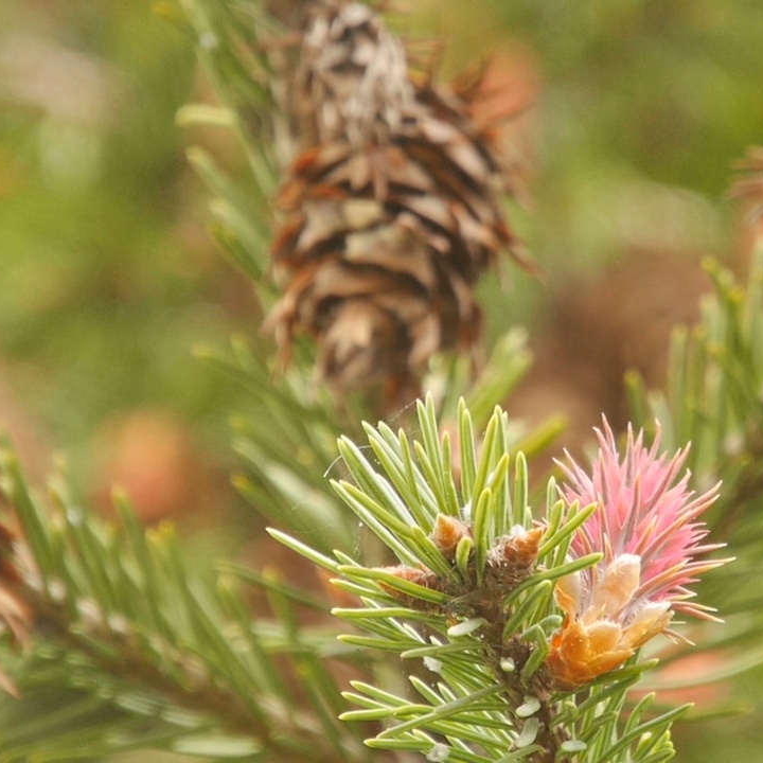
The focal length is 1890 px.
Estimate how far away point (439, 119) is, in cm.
29.8
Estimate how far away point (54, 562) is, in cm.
29.4
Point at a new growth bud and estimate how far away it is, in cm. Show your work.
Pixel: (630, 559)
Opposite edges: (589, 680), (657, 447)
Size in the image = √((657 − 589)² + (680 − 447)²) = 243 px
Actual size ≈ 2.8 cm
Depth = focal length × actual size / size in the image = 1890 × 2.8 / 243 = 21.8 cm
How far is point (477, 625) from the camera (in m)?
0.214
